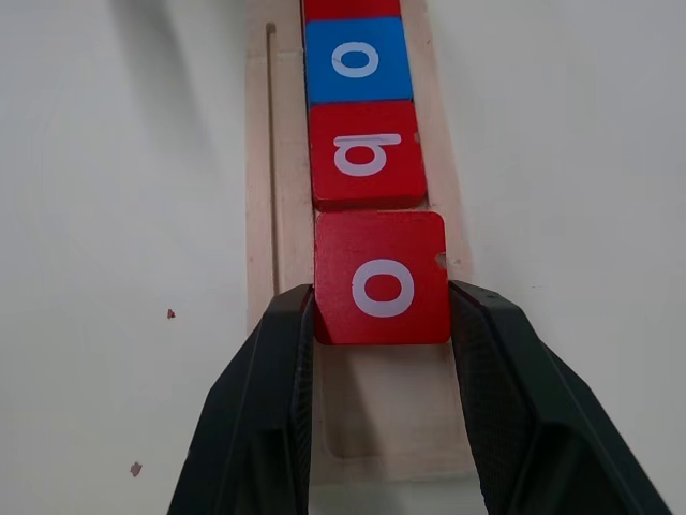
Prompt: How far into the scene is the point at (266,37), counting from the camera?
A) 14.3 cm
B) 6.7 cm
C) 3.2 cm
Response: A)

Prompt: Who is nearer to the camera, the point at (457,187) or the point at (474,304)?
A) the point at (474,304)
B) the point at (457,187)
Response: A)

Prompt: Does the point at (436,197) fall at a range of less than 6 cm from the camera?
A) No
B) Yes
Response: A)

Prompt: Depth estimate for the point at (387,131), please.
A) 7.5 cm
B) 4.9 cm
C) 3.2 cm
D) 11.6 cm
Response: D)

